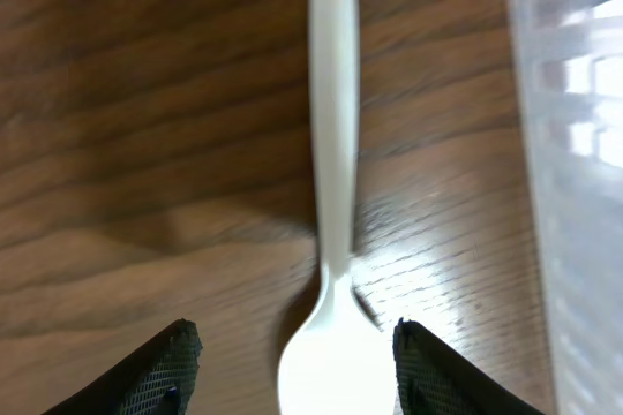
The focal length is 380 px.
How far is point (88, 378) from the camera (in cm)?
13.2
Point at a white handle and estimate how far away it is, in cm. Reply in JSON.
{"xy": [332, 24], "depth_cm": 9.5}
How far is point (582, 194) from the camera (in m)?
0.11
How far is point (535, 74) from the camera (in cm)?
9.9
